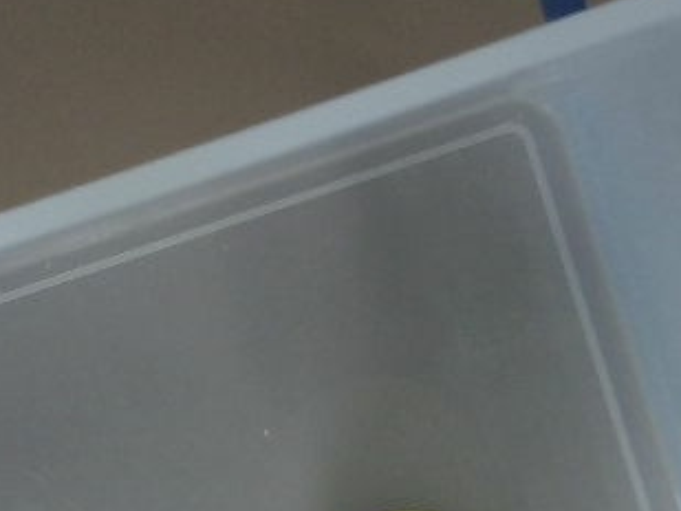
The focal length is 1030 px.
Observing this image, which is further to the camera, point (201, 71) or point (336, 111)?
point (201, 71)

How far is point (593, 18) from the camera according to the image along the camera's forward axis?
5.30 inches

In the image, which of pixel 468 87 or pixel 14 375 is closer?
pixel 468 87

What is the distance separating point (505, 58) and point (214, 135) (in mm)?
113

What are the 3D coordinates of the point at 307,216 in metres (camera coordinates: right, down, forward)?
(-0.008, -0.009, 0.237)

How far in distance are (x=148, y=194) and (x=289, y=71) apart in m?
0.10

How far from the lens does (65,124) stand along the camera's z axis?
0.23 m

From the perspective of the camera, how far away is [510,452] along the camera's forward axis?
24.6cm

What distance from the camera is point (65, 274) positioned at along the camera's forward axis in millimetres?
236

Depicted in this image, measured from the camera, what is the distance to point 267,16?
9.19 inches

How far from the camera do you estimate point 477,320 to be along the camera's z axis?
9.54 inches

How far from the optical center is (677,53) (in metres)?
0.16

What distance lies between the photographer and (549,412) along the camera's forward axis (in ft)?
0.81

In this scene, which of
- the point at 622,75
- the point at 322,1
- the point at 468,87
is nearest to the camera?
the point at 468,87

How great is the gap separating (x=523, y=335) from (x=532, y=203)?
0.03 m

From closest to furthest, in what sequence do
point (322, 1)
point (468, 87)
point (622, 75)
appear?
1. point (468, 87)
2. point (622, 75)
3. point (322, 1)

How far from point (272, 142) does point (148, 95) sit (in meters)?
0.10

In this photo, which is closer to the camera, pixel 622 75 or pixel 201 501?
pixel 622 75

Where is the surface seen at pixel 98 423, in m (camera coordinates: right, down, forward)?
(-0.057, 0.039, 0.241)

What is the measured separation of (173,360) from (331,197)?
5.3 cm

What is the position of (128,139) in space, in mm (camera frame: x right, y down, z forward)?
(-49, -27, 236)

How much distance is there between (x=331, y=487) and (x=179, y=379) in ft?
0.14

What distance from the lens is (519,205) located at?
23.9 centimetres
